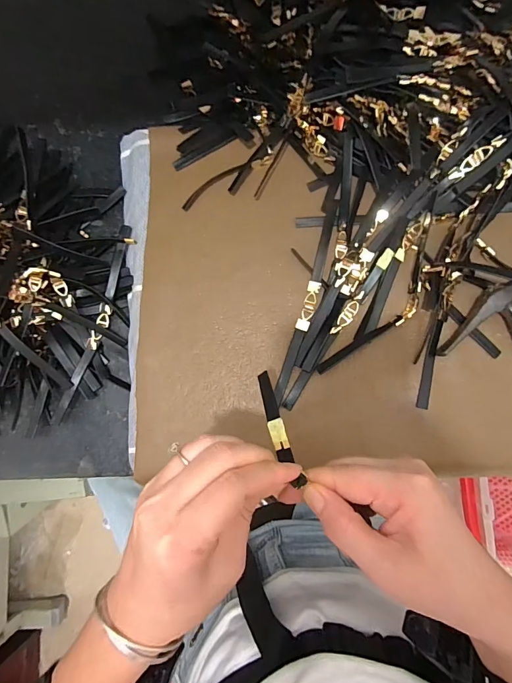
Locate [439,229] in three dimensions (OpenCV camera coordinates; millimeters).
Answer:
(181, -110, 372)

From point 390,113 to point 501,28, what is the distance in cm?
14.3

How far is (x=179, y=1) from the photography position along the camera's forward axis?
439 millimetres

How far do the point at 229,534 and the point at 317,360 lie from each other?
0.19 m

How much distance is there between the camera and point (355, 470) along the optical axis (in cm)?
22.1

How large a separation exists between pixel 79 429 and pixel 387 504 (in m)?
0.32

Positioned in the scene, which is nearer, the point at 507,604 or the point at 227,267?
the point at 507,604

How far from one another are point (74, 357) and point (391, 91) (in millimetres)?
400

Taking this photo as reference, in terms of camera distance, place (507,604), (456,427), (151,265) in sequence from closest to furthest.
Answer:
(507,604)
(456,427)
(151,265)

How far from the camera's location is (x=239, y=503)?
19.9 cm

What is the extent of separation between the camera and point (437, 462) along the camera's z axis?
1.124 ft

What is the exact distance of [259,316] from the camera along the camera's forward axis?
0.38 meters

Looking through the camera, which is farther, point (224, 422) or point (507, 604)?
point (224, 422)

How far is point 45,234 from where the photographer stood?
0.40 meters

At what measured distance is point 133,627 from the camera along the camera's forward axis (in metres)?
0.21

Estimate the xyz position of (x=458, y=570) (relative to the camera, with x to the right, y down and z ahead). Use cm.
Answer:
(10.7, 12.0, 19.7)

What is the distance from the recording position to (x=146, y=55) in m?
0.44

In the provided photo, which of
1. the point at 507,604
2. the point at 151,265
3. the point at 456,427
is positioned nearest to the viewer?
the point at 507,604

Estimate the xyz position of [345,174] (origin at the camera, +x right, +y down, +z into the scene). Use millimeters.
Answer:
(89, -167, 377)

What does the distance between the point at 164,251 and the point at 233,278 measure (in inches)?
3.01

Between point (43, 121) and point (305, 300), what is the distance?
0.37m

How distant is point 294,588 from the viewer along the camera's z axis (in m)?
0.36
